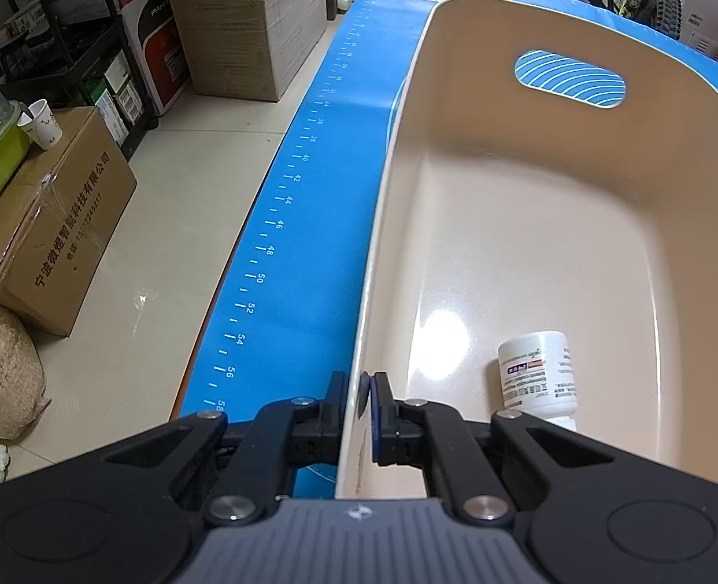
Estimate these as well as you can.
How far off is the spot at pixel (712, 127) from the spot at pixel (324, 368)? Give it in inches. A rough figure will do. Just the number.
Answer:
11
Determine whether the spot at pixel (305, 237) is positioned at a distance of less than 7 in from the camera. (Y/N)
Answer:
N
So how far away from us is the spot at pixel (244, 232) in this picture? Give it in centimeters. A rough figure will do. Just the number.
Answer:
27
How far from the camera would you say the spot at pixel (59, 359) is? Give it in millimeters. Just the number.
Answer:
675
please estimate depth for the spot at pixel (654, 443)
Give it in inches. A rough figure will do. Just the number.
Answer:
8
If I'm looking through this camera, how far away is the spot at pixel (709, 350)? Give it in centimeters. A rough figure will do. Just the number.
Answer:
19
